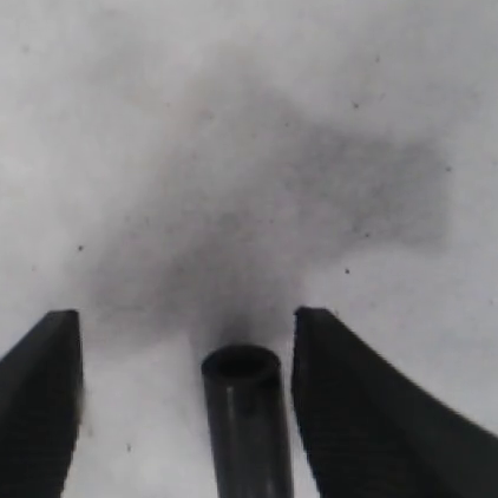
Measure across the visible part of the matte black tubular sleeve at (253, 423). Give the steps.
Physical size ~ 1.7 cm
Edges: (209, 429), (285, 420)
Apparent size = sqrt((285 - 209)**2 + (429 - 420)**2) = 77 px
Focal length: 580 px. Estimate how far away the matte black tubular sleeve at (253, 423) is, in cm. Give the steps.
Distance from the camera = focal length * physical size / apparent size = 580 * 1.7 / 77 = 12.8 cm
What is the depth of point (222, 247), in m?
0.133
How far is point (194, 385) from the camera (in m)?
0.140
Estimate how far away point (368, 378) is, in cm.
8.7
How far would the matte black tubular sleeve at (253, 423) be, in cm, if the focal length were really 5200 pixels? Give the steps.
Distance from the camera = focal length * physical size / apparent size = 5200 * 1.7 / 77 = 114.8 cm
